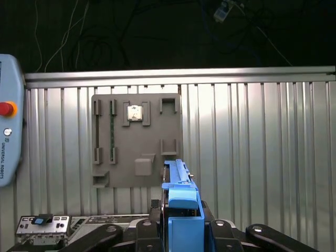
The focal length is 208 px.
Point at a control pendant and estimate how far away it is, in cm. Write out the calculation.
Pixel: (8, 136)
Endpoints: (12, 56), (12, 179)
Apparent size = 179 - 56 = 123 px
Actual size ≈ 27.4 cm
Depth = focal length * actual size / apparent size = 208 * 27.4 / 123 = 46.3 cm
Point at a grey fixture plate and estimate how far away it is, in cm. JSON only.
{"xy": [137, 152], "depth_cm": 47.9}
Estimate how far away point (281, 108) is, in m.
0.49
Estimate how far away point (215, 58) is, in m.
1.29
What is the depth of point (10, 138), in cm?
45.0
